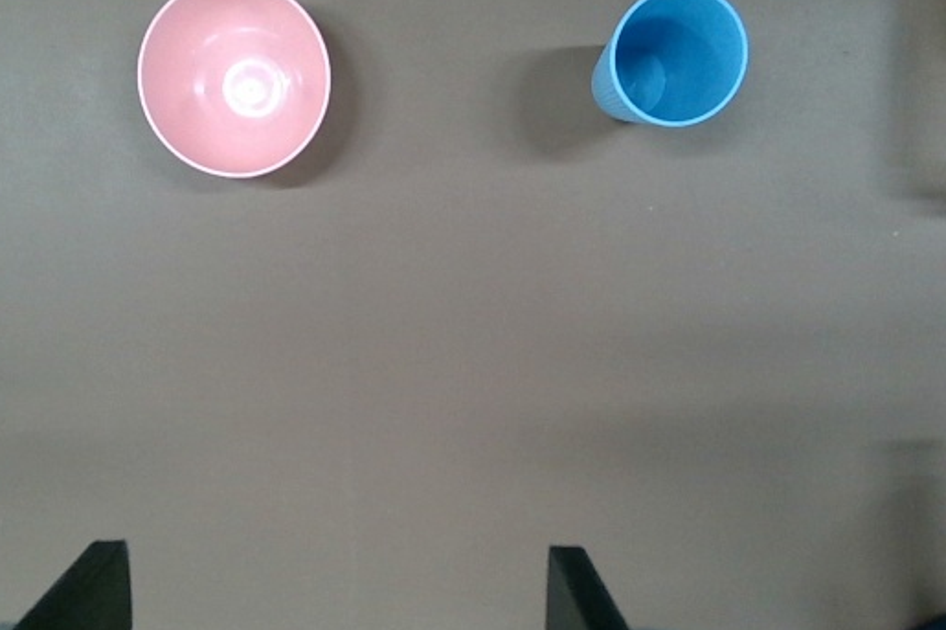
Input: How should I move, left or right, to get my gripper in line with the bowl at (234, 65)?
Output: left
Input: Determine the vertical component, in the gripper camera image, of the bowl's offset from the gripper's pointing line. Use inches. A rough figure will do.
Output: 8 up
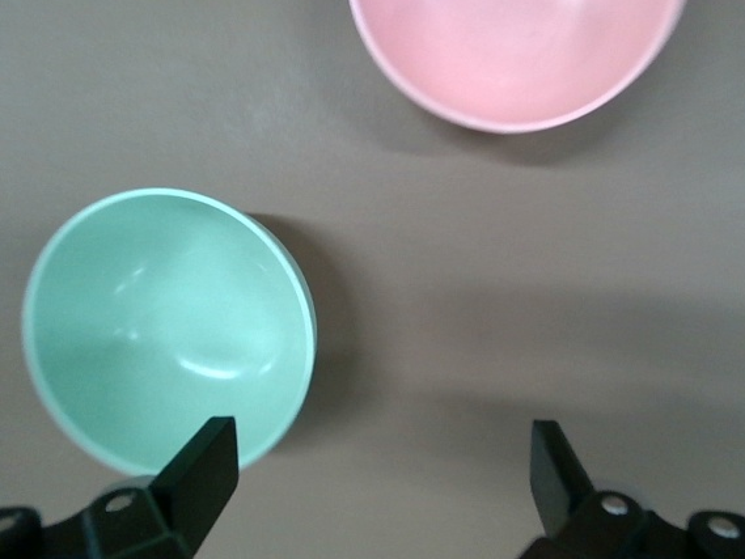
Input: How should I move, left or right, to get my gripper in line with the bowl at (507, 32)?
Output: right
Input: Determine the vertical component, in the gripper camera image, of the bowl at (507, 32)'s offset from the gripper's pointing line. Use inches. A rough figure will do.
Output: 6 up
